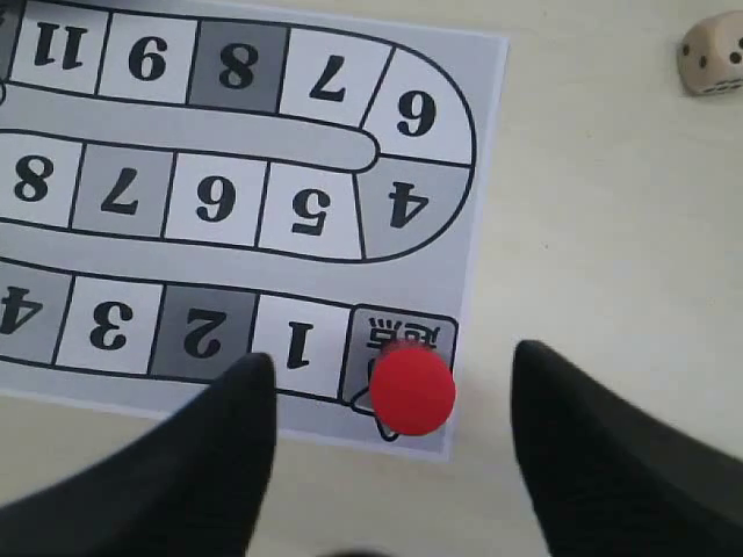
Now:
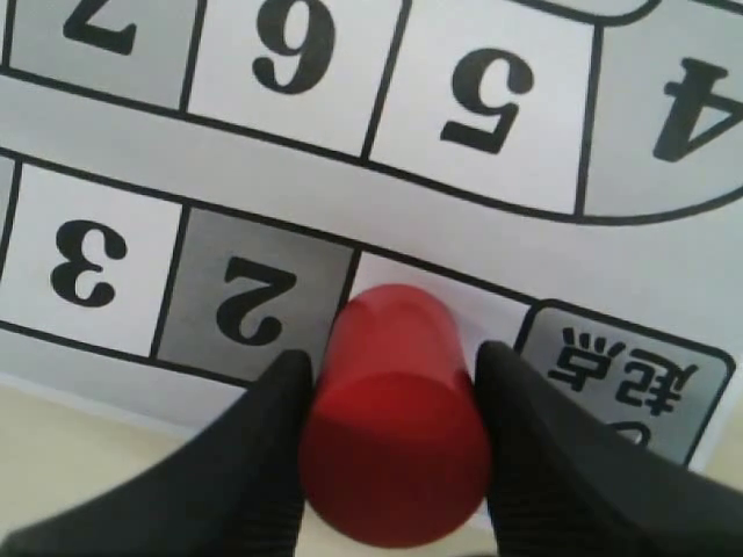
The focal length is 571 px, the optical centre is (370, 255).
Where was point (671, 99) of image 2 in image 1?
[392, 200]
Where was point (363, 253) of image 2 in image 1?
[261, 295]
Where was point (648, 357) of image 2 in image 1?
[414, 327]
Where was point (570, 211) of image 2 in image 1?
[360, 258]
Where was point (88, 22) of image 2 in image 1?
[113, 202]
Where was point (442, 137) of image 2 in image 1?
[293, 231]
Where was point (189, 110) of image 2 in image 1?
[165, 236]
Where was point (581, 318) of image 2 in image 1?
[376, 311]
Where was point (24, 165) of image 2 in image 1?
[77, 277]
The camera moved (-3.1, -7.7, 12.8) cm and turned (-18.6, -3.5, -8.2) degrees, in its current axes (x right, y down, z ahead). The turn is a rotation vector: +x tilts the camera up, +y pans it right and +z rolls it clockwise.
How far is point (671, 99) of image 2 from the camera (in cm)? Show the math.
Same point in image 1: (392, 200)
Lens distortion: small
Without the rotation = (392, 200) rotated by (18.6, 3.5, 8.2) degrees = (453, 6)
Shift in x = 453 - 671 = -218 px
Pixels from centre = 453 - 370 = 83 px
Depth = (focal length * move right - pixels from centre * move ahead) / shift = (571 * (-3.1) - 83 * 12.8) / (-218) = (-1770.1 - 1062.4) / (-218) = -2832.5 / (-218) = 13.0 cm
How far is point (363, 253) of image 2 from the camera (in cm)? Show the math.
Same point in image 1: (261, 295)
Lens distortion: small
Without the rotation = (261, 295) rotated by (18.6, 3.5, 8.2) degrees = (303, 93)
Shift in y = 93 - 253 = -160 px
Pixels from centre = 93 - 255 = -162 px
Depth = (focal length * move down - pixels from centre * move ahead) / shift = (571 * (-7.7) - (-162) * 12.8) / (-160) = (-4396.7 - (-2073.6)) / (-160) = -2323.1 / (-160) = 14.5 cm
